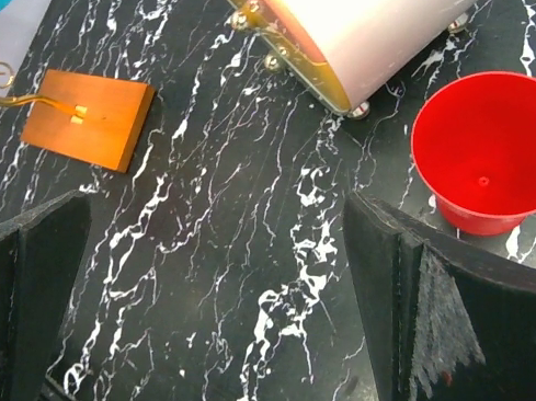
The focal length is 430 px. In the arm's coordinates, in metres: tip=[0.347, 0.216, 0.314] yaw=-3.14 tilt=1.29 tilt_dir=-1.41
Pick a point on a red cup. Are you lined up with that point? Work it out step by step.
Red cup: at (499, 139)
Spot straight below the gripper: (375, 268)
Offset right in the image ≈ 0.110 m
Offset up in the image ≈ 0.072 m
Image right, in the arm's axes = (cos(yaw), sin(yaw)) = (cos(-3.14), sin(-3.14)) = (-1.000, -0.002)
Image up, in the arm's axes = (-sin(yaw), cos(yaw)) = (0.002, -1.000)
Move = offset right × image right + offset up × image up = 0.110 × (-1.000, -0.002) + 0.072 × (0.002, -1.000) = (-0.110, -0.072) m
New position = tip + move = (0.347, 0.216) + (-0.110, -0.072) = (0.237, 0.144) m
Length of the move = √((-0.110)² + (-0.072)²) = 0.131 m
Lined up (within 0.02 m)? 0.131 ≥ 0.02, so no
